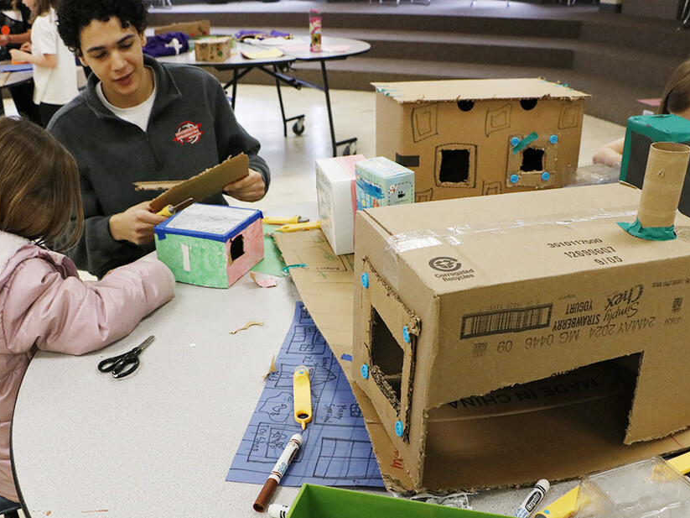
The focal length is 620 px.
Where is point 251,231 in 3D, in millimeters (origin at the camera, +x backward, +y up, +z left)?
(-1345, 60, 203)

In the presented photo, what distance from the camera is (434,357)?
2.21 feet

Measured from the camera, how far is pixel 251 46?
431cm

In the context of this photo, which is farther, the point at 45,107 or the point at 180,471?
the point at 45,107

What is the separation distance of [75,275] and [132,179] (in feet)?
1.69

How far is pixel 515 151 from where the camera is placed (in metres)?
1.40

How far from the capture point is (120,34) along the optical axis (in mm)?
1513

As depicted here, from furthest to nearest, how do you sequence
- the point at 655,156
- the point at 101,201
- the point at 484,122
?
the point at 101,201
the point at 484,122
the point at 655,156

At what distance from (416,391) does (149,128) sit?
1.18 meters

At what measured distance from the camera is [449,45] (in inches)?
246

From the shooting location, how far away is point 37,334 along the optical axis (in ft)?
3.28

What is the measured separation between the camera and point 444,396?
704 millimetres

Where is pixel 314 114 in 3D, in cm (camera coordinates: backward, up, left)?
(-570, 133, 28)

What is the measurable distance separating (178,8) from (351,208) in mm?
7283

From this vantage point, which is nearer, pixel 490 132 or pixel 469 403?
pixel 469 403

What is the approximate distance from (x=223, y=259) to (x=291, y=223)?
0.37 metres

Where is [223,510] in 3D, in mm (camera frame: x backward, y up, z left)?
(-764, -311, 151)

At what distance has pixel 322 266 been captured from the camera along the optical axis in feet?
4.29

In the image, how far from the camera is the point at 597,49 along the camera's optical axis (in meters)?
5.68

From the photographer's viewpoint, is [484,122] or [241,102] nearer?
[484,122]

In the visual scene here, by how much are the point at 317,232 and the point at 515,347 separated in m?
0.84

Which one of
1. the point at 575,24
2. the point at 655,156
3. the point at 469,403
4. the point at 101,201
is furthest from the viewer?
the point at 575,24

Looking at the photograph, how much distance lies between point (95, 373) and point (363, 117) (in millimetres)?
4649
